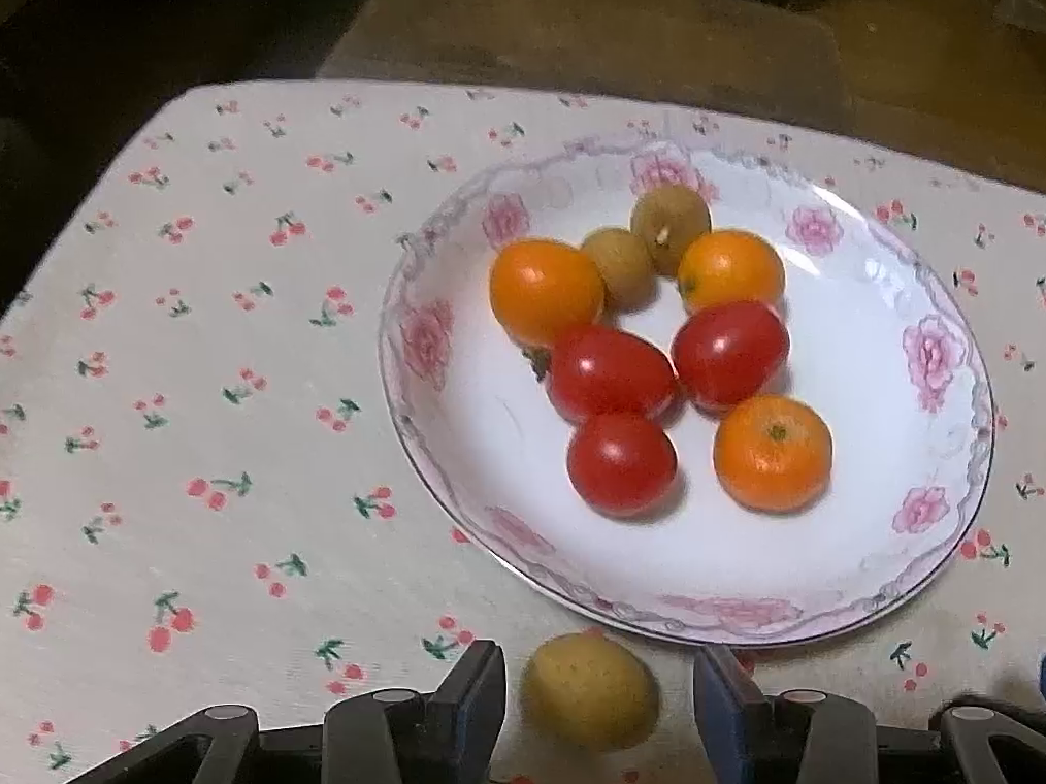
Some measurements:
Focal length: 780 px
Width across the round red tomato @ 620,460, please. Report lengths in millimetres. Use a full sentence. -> From the image, the width of the round red tomato @ 620,460 is estimated at 28 mm.
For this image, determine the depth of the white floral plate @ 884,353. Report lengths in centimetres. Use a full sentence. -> The range from the camera to the white floral plate @ 884,353 is 25.3 cm.
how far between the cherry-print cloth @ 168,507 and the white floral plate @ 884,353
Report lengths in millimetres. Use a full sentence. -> Between the cherry-print cloth @ 168,507 and the white floral plate @ 884,353, the distance is 237 mm.
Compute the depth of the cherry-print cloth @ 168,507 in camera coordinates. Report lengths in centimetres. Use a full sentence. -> Looking through the camera, the cherry-print cloth @ 168,507 is about 20.2 cm away.
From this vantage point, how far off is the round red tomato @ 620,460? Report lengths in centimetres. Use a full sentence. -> The distance from the camera to the round red tomato @ 620,460 is 20.1 cm.
